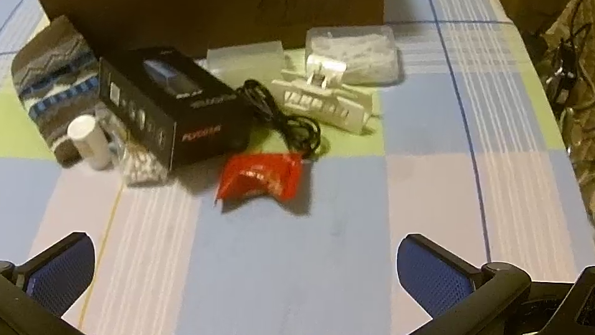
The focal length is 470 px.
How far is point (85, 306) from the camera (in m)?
0.324
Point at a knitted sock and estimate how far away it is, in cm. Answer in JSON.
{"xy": [49, 83], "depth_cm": 44.4}
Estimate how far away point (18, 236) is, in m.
0.375
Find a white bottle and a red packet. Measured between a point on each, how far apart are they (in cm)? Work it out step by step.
White bottle: pixel (89, 139), depth ≈ 38.3 cm
Red packet: pixel (260, 177), depth ≈ 34.1 cm
Offset in the image plane ≈ 14.6 cm
Depth offset = 38.3 − 34.1 = 4.2 cm
Distance = √(offset in the image plane² + depth offset²) = √(14.6² + 4.2²) = 15.2 cm
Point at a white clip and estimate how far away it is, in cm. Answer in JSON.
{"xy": [323, 93], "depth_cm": 37.9}
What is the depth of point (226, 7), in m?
0.432
